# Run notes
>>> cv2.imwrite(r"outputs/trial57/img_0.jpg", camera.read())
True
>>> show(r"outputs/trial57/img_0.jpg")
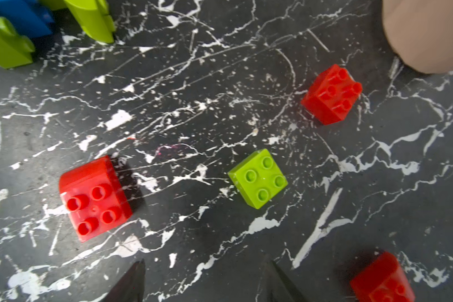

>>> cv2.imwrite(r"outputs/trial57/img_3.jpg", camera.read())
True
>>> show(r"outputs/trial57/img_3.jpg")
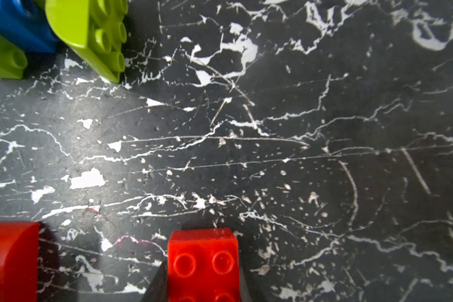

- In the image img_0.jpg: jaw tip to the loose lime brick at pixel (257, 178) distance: 0.073 metres.
